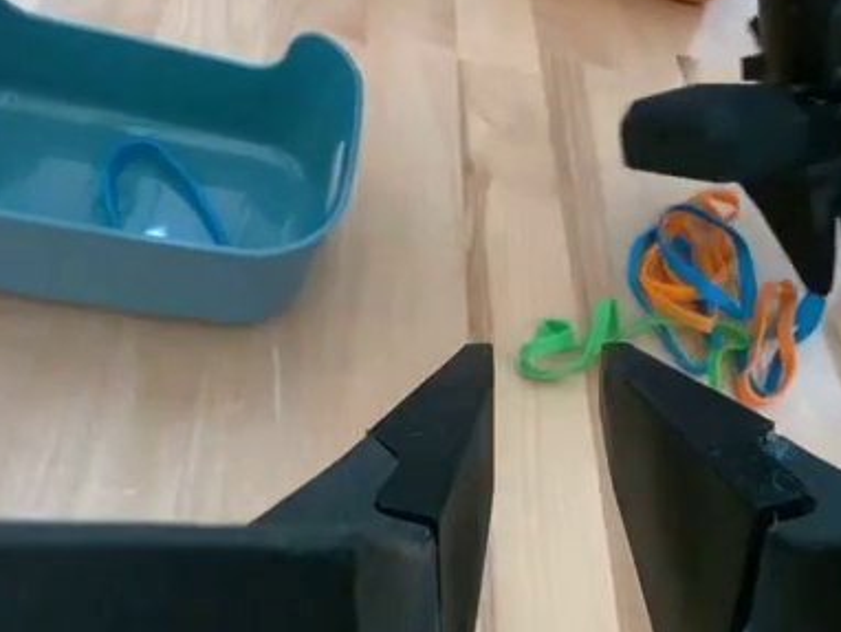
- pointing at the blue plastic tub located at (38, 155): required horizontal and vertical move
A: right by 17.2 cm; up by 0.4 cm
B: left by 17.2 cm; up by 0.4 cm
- B
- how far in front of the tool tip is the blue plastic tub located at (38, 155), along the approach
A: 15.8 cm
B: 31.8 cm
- A
